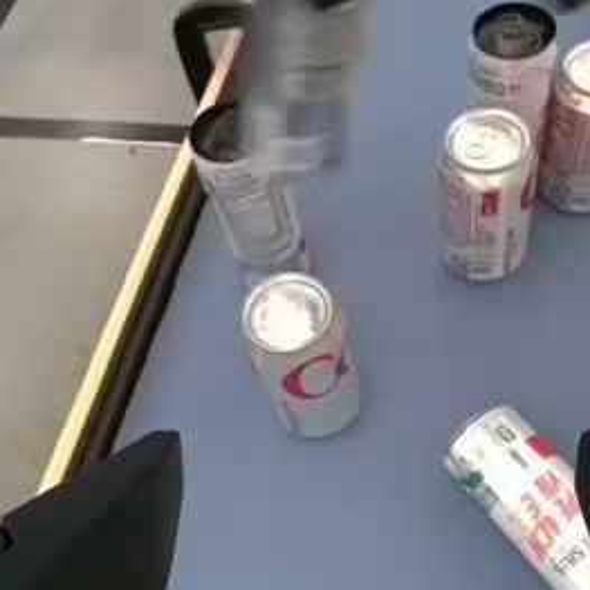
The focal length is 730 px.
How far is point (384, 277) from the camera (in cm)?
60.4
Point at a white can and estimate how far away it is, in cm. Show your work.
Position in the image: (292, 319)
Endpoints: (255, 366), (349, 343)
Span in pixels = √((349 - 255)² + (366 - 343)²) = 97 px
Actual span ≈ 6.1 cm
Depth = focal length · actual span / span in pixels = 730 · 6.1 / 97 = 45.9 cm
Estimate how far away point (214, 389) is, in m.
0.56
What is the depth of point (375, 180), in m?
0.66
